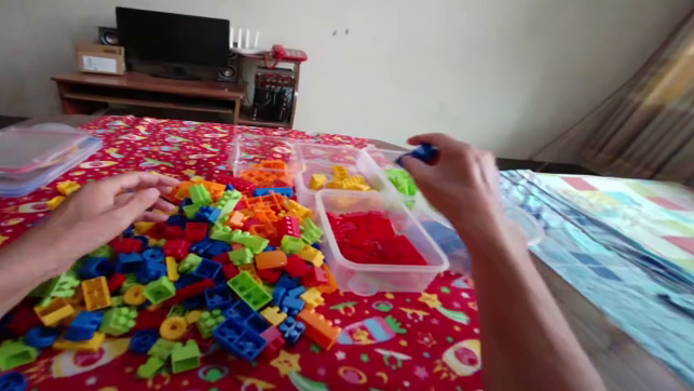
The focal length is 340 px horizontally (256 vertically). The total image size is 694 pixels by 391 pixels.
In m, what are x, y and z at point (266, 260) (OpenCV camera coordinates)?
(-0.083, 0.086, 0.344)

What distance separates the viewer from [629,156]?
2513 mm

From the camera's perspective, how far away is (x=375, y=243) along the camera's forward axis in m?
0.437

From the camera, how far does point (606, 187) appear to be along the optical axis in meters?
1.791

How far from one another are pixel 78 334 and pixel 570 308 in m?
0.508

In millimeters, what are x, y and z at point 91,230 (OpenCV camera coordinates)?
(-178, 33, 217)

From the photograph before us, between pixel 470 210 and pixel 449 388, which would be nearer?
pixel 470 210

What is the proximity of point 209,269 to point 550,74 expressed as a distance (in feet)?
8.174

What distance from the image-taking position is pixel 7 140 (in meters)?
0.429

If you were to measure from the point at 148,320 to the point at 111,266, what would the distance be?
70 millimetres

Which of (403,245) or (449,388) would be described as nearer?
(449,388)

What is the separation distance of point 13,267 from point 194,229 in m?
0.169

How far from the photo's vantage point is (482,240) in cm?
27.3

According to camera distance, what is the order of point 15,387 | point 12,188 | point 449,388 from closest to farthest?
point 15,387 → point 449,388 → point 12,188

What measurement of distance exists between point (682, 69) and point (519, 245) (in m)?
2.533

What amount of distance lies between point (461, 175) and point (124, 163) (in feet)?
1.726

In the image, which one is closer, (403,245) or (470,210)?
(470,210)

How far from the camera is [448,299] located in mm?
412

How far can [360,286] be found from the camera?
391 millimetres

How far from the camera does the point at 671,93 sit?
84.30 inches

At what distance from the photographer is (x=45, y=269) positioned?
0.201m

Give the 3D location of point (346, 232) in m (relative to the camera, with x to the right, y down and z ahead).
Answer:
(-0.004, 0.061, 0.455)

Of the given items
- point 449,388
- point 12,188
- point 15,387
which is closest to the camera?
point 15,387
